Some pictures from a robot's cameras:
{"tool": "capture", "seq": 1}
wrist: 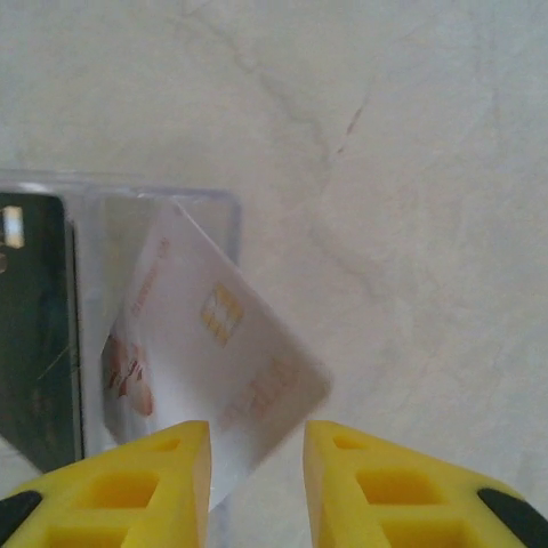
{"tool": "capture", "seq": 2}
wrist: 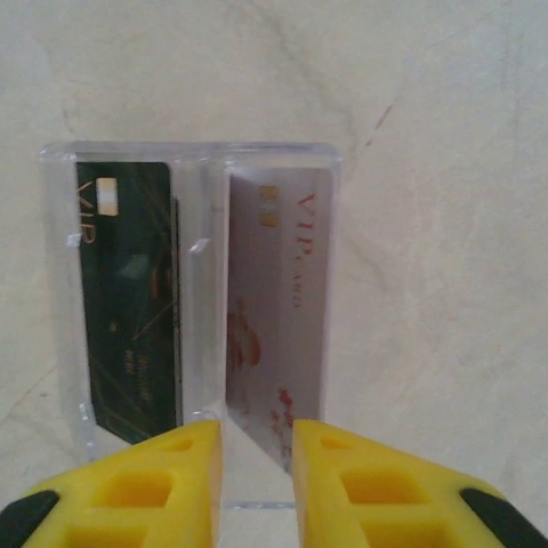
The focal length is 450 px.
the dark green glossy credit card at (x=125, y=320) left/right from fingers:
Left by 39 mm
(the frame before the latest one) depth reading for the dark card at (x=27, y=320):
148 mm
